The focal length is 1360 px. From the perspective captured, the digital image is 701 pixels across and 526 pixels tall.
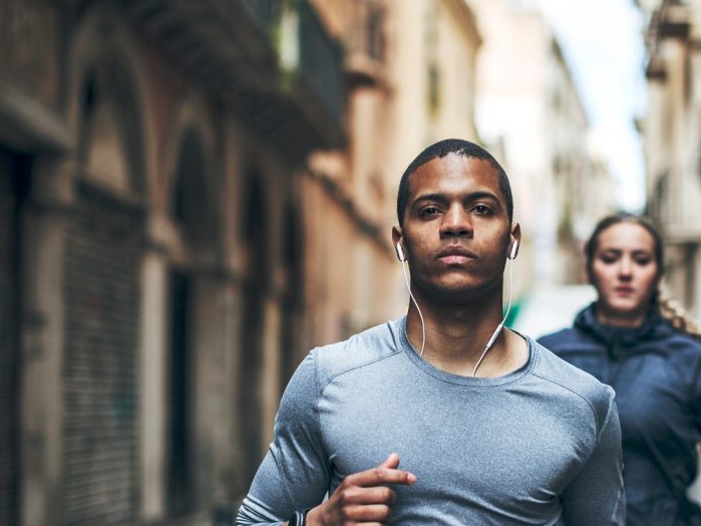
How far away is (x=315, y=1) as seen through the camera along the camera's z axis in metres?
19.9

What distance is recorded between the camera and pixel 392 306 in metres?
30.3

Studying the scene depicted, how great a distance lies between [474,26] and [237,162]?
28.4 m

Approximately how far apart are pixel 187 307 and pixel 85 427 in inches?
169

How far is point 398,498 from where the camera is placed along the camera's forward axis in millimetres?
2375

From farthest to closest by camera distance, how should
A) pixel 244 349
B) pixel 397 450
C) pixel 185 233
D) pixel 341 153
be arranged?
pixel 341 153
pixel 244 349
pixel 185 233
pixel 397 450

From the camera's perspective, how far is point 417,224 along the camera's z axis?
96.7 inches

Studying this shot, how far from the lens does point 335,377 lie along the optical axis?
246cm

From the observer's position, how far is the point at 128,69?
12031 mm

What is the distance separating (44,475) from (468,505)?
7.55 meters

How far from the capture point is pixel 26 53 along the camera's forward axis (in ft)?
30.9

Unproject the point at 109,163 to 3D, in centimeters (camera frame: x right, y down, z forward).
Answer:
(-206, -86, 1177)

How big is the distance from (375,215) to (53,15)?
60.1ft

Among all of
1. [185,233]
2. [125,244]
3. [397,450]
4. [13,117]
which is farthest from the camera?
[185,233]

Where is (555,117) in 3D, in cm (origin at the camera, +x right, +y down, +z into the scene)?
(925, -656, 6120)

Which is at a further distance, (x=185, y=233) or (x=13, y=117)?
(x=185, y=233)

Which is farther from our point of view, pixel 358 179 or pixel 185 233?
pixel 358 179

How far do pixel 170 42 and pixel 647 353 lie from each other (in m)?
9.58

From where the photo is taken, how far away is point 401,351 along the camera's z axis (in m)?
2.49

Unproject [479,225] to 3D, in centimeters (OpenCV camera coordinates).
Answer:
(23, -7, 242)

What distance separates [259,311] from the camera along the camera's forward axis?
17.9 meters

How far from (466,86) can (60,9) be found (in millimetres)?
33220
